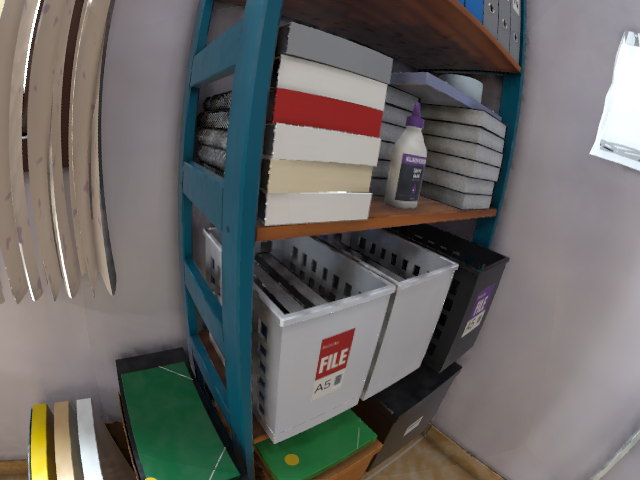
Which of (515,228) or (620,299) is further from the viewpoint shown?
(515,228)

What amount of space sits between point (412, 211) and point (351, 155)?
18.6cm

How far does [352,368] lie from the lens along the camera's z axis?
1.511ft

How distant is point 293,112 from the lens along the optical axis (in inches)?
10.73

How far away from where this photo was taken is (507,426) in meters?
0.683

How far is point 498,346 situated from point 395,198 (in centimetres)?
59.7

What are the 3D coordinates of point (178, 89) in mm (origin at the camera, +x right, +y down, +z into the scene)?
(-266, -283, 481)

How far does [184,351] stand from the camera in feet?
2.091

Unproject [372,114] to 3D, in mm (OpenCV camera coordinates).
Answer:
(60, -144, 326)

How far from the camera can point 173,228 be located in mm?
575

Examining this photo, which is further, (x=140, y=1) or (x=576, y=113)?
(x=576, y=113)

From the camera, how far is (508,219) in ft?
2.258

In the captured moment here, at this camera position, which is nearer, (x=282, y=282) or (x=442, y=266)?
(x=282, y=282)

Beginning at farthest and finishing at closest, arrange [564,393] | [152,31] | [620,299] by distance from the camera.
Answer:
[564,393], [620,299], [152,31]

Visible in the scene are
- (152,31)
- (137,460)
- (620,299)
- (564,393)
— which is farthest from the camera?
(564,393)

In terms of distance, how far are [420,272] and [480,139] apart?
0.304 meters

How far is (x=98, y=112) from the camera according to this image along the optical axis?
328mm

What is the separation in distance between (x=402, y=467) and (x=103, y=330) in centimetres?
99.5

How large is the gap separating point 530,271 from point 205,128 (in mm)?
809

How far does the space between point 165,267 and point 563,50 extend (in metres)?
1.074

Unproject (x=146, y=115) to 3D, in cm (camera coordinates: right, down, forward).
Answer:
(-31.9, -22.9, 46.4)

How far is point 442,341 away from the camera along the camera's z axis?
617 millimetres

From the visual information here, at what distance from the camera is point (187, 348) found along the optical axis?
688 millimetres
